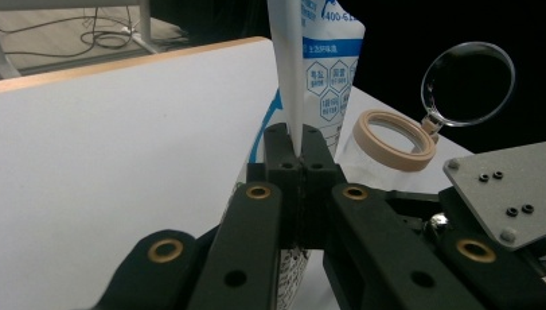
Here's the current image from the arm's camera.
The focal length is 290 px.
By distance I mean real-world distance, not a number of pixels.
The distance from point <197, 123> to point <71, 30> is two hundred nine centimetres.
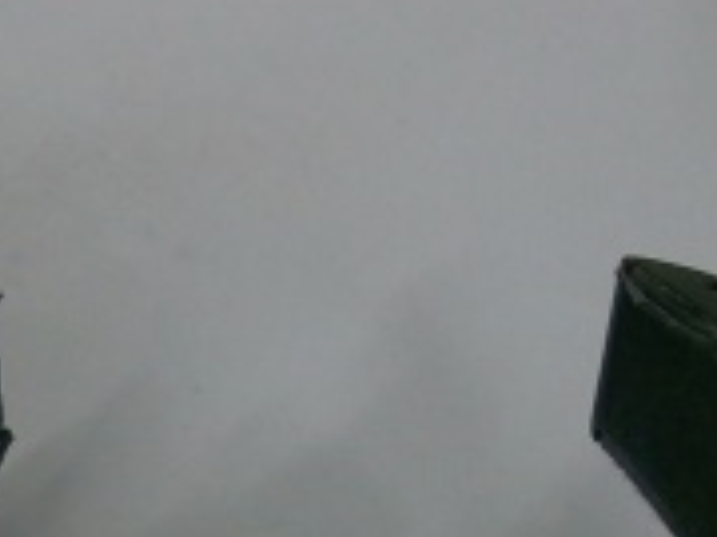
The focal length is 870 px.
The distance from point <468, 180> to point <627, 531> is seven centimetres.
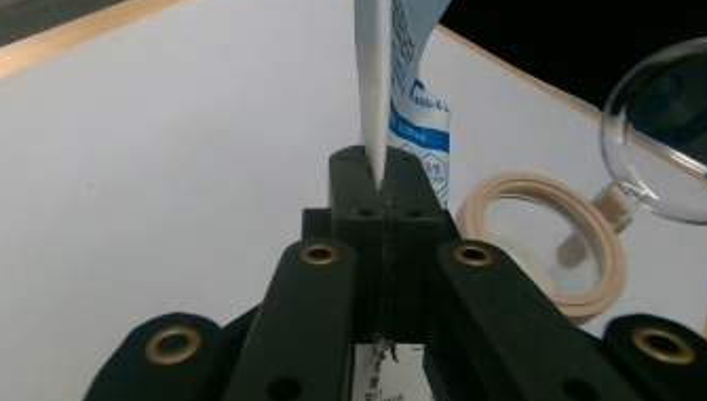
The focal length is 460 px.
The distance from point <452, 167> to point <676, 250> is eighteen centimetres.
